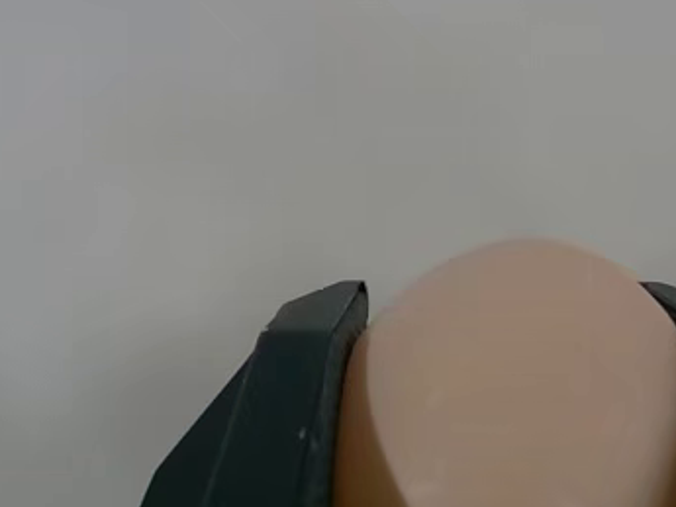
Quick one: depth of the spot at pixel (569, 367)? 3 inches.
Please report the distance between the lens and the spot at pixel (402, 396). 3 inches.
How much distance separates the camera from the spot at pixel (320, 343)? 3 inches.
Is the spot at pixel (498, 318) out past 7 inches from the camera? Nope.
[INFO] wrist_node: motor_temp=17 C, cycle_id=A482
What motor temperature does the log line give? The log gives a motor temperature of 17 C.
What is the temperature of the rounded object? Can't tell from a photo.
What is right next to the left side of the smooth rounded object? A dark gripper finger.
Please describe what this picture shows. A smooth, rounded, pinkish-tan object that looks like an egg sits between dark gripper fingers in front of a plain pale grey surface.
